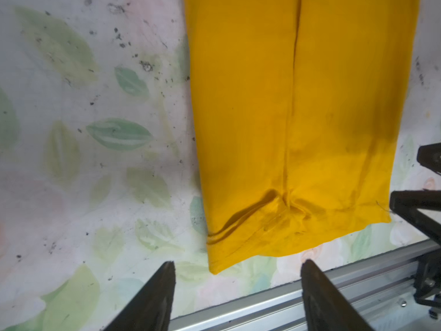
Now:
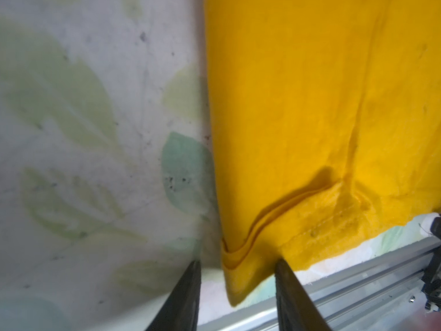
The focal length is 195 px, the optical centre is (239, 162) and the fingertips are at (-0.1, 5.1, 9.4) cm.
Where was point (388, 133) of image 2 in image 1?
[318, 167]
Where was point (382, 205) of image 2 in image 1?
[327, 215]
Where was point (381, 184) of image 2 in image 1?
[324, 200]
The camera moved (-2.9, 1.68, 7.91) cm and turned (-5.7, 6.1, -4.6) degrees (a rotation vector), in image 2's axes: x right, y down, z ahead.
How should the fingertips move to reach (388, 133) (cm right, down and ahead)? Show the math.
In image 1: (318, 167)
Lens distortion: small
Corrected for the turn = (318, 167) rotated by (5.7, -6.1, 4.6) degrees = (295, 153)
Shift in x = 295 - 388 = -93 px
Pixels from centre = 295 - 239 = 56 px
Depth = (focal length * move right - pixels from centre * move ahead) / shift = (195 * (-2.9) - 56 * 7.91) / (-93) = (-565.5 - 442.96) / (-93) = -1008.46 / (-93) = 10.8 cm
Right of the camera = (x - centre x) * depth / focal length = (388 - 239) * 10.8 / 195 = 8.3 cm
Down from the camera = (y - centre y) * depth / focal length = (133 - 162) * 10.8 / 195 = -1.6 cm
Offset = (right, down, depth) - fingertips = (8.3, -1.6, 10.8) - (-0.1, 5.1, 9.4) = (8.4, -6.7, 1.4) cm
Between the fingers? no
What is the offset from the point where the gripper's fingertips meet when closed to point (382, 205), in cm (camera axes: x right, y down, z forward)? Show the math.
In image 1: (327, 215)
Lens distortion: small
Corrected for the turn = (327, 215) rotated by (5.7, -6.1, 4.6) degrees = (298, 199)
Shift in x = 298 - 382 = -84 px
Pixels from centre = 298 - 239 = 59 px
Depth = (focal length * move right - pixels from centre * move ahead) / shift = (195 * (-2.9) - 59 * 7.91) / (-84) = (-565.5 - 466.69) / (-84) = -1032.19 / (-84) = 12.3 cm
Right of the camera: about 9.1 cm
Down from the camera: about 2.5 cm
Offset = (right, down, depth) - fingertips = (9.1, 2.5, 12.3) - (-0.1, 5.1, 9.4) = (9.2, -2.6, 2.9) cm
Between the fingers? no
